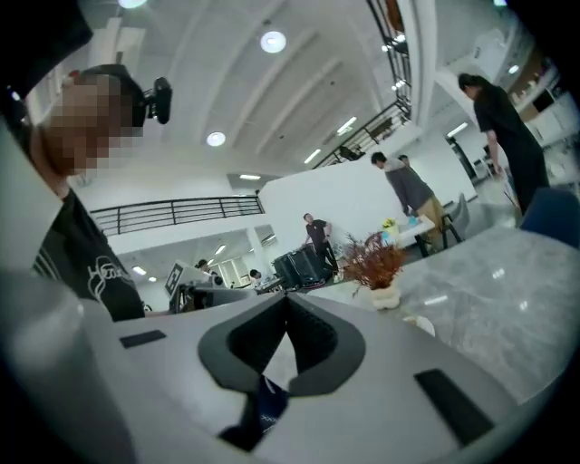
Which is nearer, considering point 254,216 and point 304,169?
point 254,216

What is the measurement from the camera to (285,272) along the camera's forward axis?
3998mm

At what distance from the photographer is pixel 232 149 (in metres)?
5.712

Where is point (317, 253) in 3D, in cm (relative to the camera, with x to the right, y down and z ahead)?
(74.6, 60.6, 345.1)

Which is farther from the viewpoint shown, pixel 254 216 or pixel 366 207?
pixel 254 216

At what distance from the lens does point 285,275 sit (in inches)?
156.79

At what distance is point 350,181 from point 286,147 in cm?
531.2

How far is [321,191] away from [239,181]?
405.1 centimetres

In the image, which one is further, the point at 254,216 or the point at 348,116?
the point at 348,116

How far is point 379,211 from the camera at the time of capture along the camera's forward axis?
8.639 feet

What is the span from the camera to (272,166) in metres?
7.252

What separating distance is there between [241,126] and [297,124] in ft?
8.604

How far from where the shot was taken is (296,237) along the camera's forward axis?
4404 millimetres

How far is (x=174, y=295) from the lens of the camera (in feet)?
0.627

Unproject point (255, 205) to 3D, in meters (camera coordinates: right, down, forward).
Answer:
(-1.386, -1.015, 5.527)

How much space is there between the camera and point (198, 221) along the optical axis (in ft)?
11.871

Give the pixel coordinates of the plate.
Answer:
(420, 323)

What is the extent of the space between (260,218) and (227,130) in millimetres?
3970
